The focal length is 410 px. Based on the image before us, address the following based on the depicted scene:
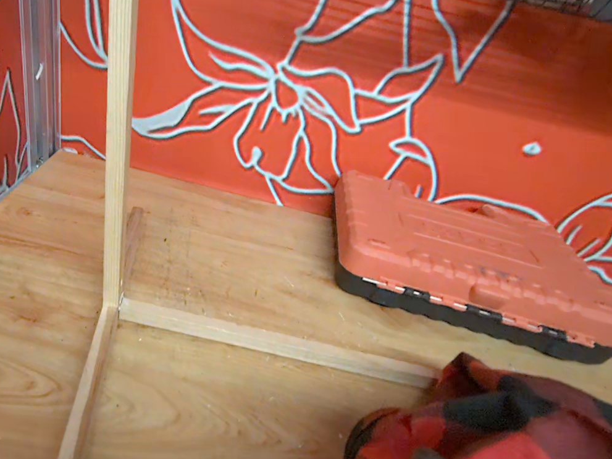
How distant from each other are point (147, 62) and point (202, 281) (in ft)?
0.957

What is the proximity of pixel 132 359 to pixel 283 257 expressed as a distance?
21.6 cm

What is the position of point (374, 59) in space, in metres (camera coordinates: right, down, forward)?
(0.073, -0.188, 0.531)

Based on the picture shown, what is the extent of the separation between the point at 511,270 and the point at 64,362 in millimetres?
423

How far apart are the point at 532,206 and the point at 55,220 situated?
597 mm

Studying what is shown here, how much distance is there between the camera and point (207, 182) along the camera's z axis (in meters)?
0.585

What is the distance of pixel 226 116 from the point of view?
54.5 centimetres

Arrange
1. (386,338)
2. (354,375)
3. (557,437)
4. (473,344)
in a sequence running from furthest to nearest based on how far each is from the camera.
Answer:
(473,344) → (386,338) → (354,375) → (557,437)

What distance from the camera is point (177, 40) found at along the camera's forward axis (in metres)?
0.497

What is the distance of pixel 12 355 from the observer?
0.850 feet

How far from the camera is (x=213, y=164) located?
574mm

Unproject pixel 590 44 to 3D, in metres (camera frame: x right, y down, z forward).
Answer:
(0.295, -0.188, 0.549)

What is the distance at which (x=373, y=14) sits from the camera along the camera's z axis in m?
0.508

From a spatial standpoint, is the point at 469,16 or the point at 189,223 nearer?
the point at 189,223

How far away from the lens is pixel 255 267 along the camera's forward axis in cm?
44.4

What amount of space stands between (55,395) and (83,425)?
4.6 cm

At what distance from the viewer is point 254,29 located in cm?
50.2

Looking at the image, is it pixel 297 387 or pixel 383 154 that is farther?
pixel 383 154

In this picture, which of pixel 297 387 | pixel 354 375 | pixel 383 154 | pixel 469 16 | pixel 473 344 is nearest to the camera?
pixel 297 387

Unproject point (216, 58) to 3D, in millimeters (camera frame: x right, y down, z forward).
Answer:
(-114, -201, 512)

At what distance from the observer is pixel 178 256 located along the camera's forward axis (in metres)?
0.416

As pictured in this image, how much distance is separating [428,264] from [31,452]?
0.365m
